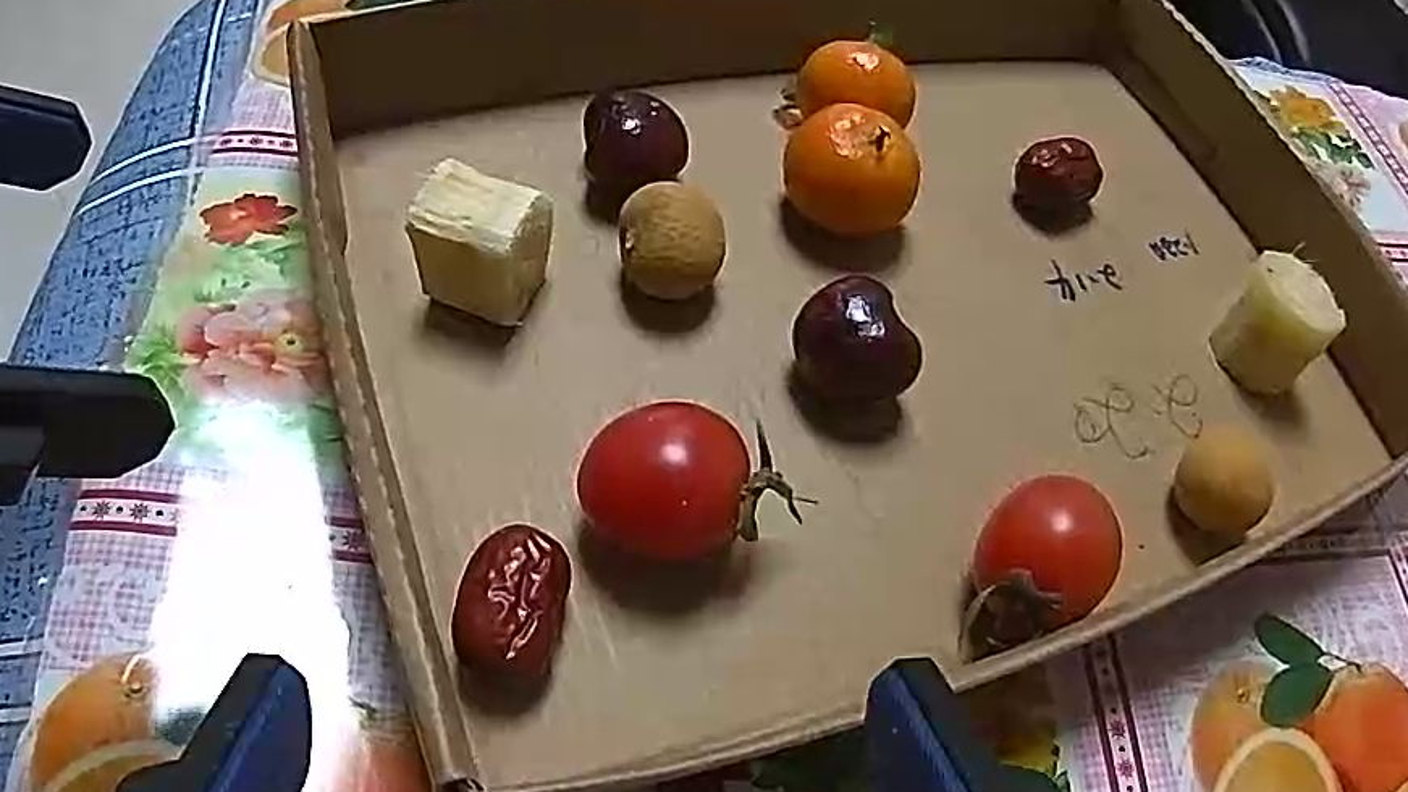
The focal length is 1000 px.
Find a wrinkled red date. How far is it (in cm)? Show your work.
Location: (506, 623)
Edges: (493, 674), (530, 527)
Size in the image = √((530 − 493)² + (674 − 527)²) = 152 px
Actual size ≈ 2.9 cm
Distance from the camera = focal length × actual size ÷ size in the image = 1000 × 2.9 ÷ 152 = 19.1 cm
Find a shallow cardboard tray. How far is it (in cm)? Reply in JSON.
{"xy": [731, 658], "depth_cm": 19.3}
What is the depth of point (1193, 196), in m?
0.29
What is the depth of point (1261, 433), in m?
0.24
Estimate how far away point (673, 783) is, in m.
0.18
